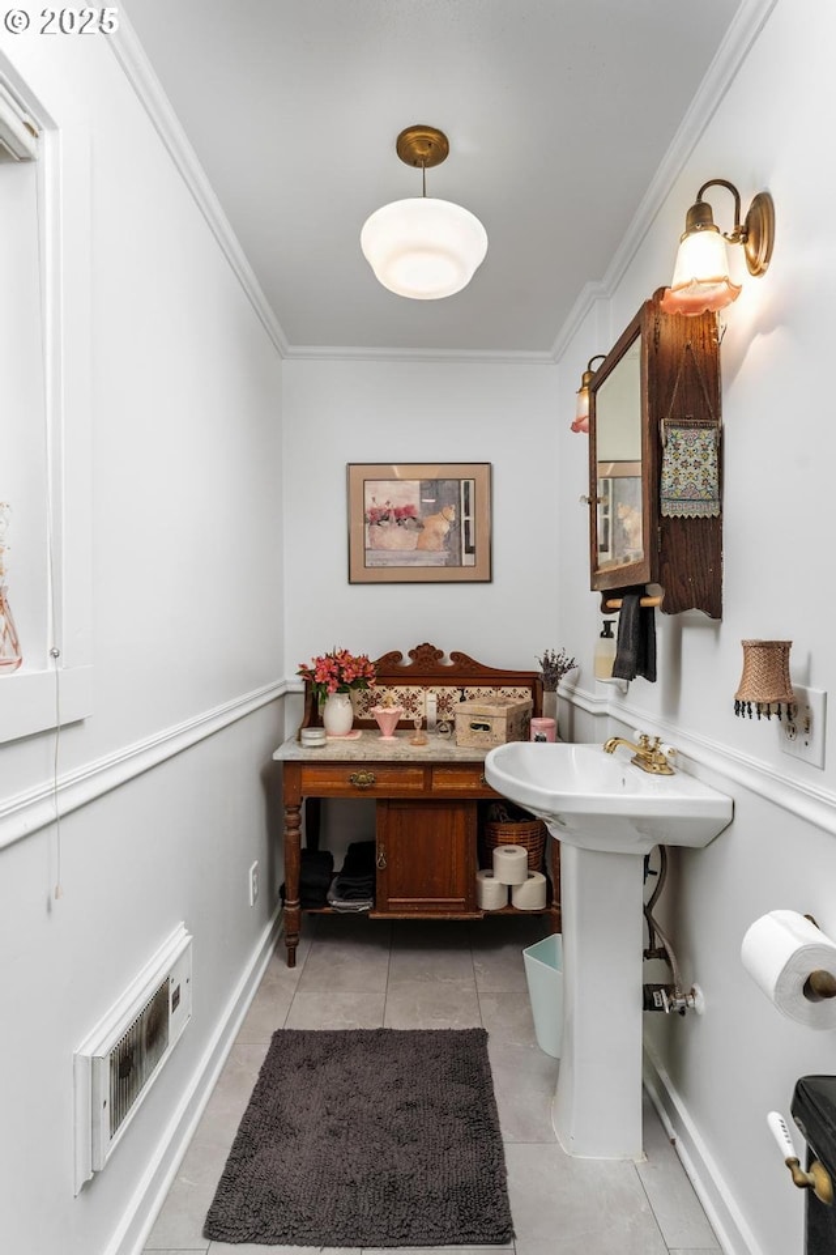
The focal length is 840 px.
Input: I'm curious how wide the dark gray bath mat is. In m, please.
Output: 0.58 meters
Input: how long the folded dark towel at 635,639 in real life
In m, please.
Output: 0.20 meters
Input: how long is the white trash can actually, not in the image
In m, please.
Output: 0.28 meters
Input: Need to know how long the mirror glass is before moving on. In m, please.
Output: 0.56 meters
